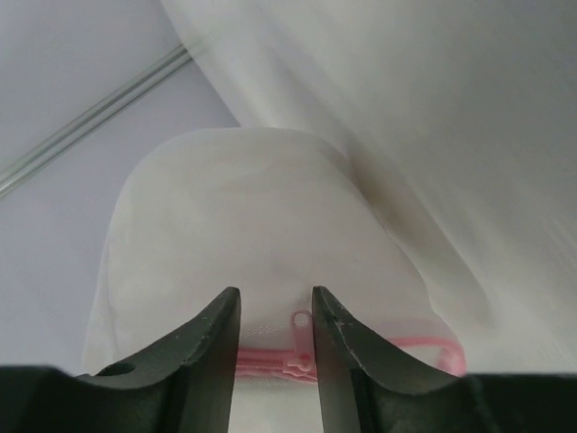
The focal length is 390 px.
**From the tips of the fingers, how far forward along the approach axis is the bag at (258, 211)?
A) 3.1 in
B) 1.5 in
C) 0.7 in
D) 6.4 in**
B

